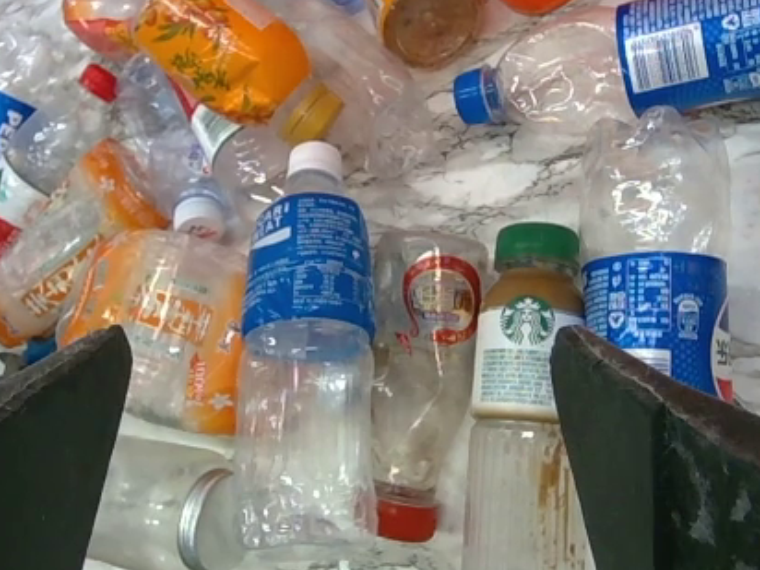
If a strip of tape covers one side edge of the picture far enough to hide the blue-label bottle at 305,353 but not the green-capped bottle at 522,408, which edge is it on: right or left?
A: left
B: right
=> A: left
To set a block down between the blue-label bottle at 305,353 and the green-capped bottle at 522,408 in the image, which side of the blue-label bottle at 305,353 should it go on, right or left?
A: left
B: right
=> B: right
